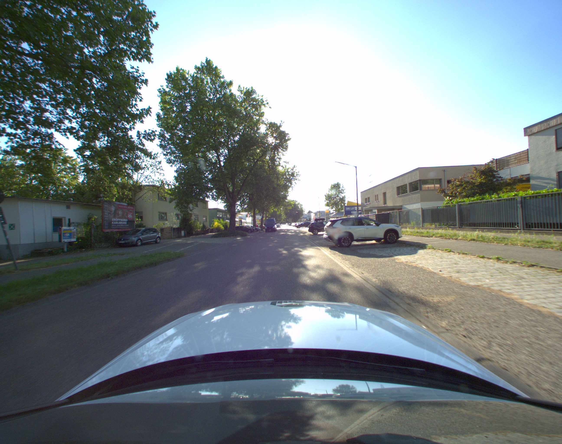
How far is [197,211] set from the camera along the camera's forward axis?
47659mm

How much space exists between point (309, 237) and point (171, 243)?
42.2 ft

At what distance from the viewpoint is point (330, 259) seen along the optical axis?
7.86m

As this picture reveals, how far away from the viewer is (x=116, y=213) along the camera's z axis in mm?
18635

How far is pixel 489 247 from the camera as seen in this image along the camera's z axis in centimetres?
796

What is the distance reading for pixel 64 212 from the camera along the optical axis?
16.2m

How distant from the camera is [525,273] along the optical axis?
15.6 ft

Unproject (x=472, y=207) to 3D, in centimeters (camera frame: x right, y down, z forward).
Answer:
(1300, -91, 1456)

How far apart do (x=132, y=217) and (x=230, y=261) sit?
1827 centimetres

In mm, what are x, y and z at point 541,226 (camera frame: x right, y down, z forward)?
(13566, 282, 11120)

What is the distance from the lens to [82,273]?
5.83 meters

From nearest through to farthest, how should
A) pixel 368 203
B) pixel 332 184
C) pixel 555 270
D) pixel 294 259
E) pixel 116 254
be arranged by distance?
pixel 555 270, pixel 294 259, pixel 116 254, pixel 368 203, pixel 332 184

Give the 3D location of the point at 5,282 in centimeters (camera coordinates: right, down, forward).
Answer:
(-635, 138, 478)

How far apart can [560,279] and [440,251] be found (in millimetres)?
3955

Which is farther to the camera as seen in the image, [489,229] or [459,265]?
[489,229]

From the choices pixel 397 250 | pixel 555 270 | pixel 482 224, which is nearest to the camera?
pixel 555 270

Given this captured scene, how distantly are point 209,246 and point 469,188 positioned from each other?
20.8 meters

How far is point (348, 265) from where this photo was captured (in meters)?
6.86

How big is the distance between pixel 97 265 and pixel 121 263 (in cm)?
62

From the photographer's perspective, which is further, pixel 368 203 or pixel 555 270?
pixel 368 203

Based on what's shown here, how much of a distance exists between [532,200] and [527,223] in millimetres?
1515

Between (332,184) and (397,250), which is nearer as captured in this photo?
(397,250)

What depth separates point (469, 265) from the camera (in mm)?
5758
